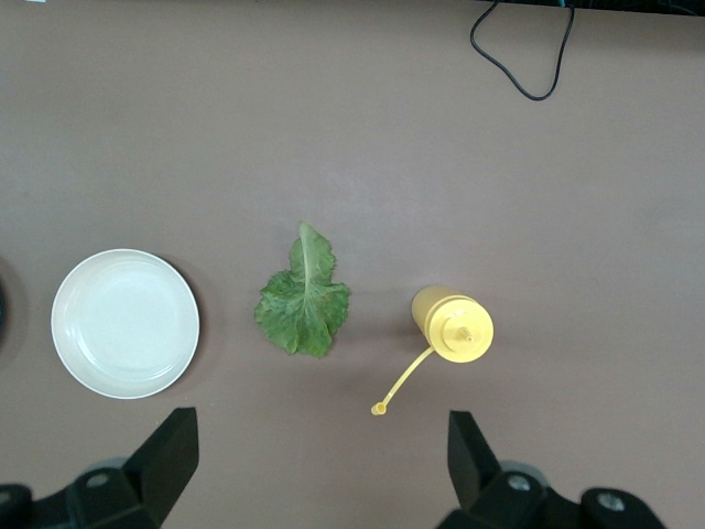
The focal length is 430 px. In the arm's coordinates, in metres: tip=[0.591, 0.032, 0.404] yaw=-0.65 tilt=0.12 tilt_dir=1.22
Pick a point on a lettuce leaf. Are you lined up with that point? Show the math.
Lettuce leaf: at (302, 309)
Going straight down, the gripper lands at: (355, 310)
Gap right in the picture ≈ -0.069 m
Gap up in the picture ≈ 0.005 m
Picture right, in the arm's axes = (cos(yaw), sin(yaw)) = (cos(-0.65), sin(-0.65)) = (0.796, -0.605)
Picture up, in the arm's axes = (-sin(yaw), cos(yaw)) = (0.605, 0.796)
Move = gap right · picture right + gap up · picture up = -0.069 · (0.796, -0.605) + 0.005 · (0.605, 0.796) = (-0.052, 0.046) m
Target = tip + move = (0.591, 0.032) + (-0.052, 0.046) = (0.539, 0.078) m
Length of the move = √((-0.052)² + 0.046²) = 0.069 m
Lined up (within 0.02 m)? 0.069 ≥ 0.02, so no
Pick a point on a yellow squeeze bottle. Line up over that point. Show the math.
Yellow squeeze bottle: at (456, 325)
Going straight down, the gripper lands at: (355, 310)
Gap right in the picture ≈ 0.098 m
Gap up in the picture ≈ 0.003 m
Picture right, in the arm's axes = (cos(yaw), sin(yaw)) = (cos(-0.65), sin(-0.65)) = (0.796, -0.605)
Picture up, in the arm's axes = (-sin(yaw), cos(yaw)) = (0.605, 0.796)
Move = gap right · picture right + gap up · picture up = 0.098 · (0.796, -0.605) + 0.003 · (0.605, 0.796) = (0.080, -0.057) m
Target = tip + move = (0.591, 0.032) + (0.080, -0.057) = (0.671, -0.025) m
Length of the move = √(0.080² + (-0.057)²) = 0.098 m
Lined up before moving (within 0.02 m)? 0.098 ≥ 0.02, so no
